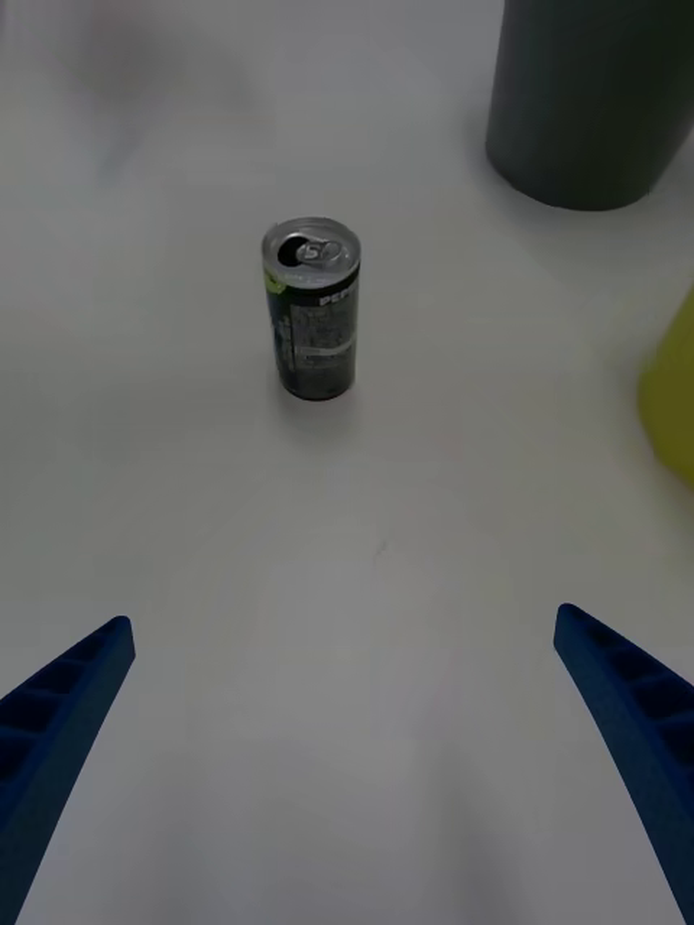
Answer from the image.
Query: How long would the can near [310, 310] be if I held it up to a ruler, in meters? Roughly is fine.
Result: 0.11 metres
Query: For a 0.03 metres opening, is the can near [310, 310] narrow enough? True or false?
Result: false
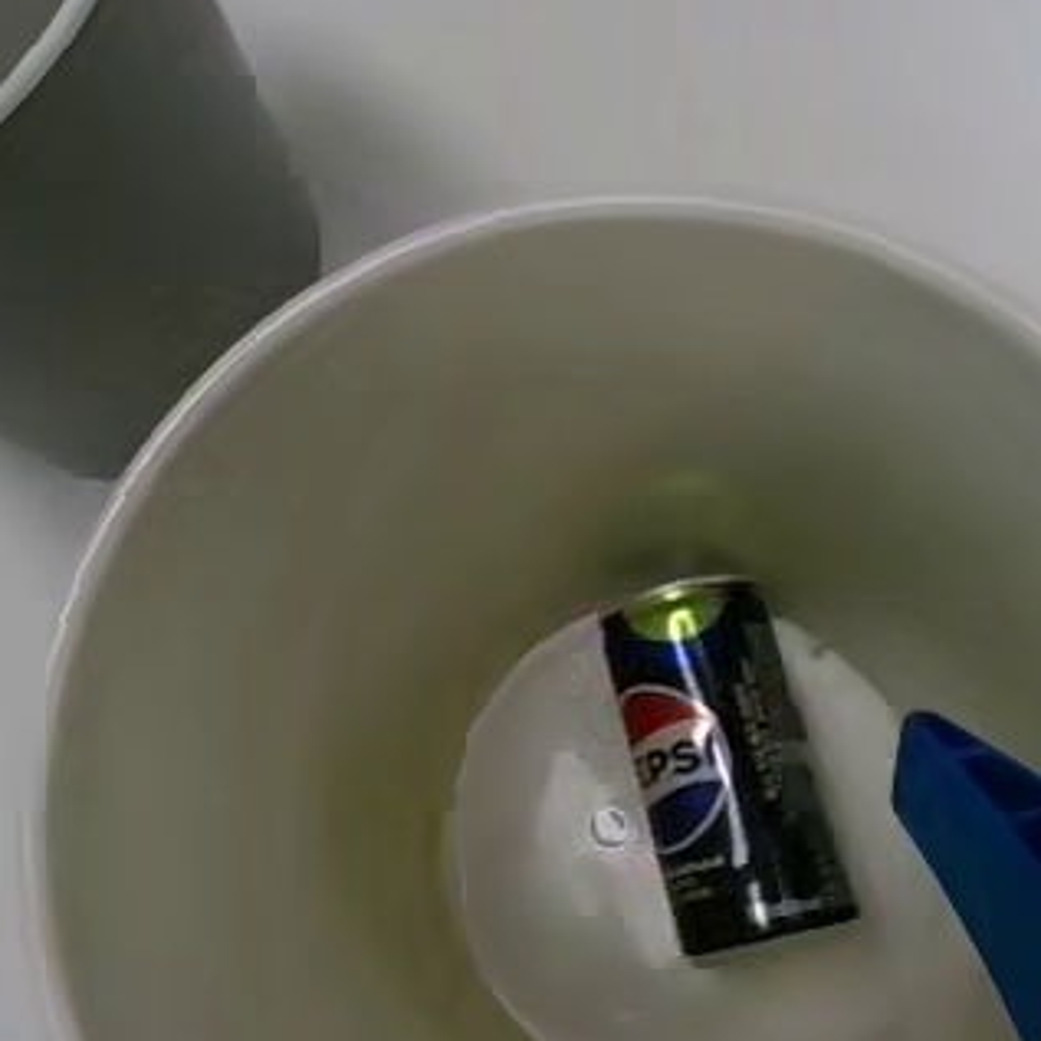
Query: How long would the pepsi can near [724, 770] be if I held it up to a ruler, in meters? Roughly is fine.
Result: 0.10 metres
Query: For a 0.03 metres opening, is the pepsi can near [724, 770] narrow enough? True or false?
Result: false
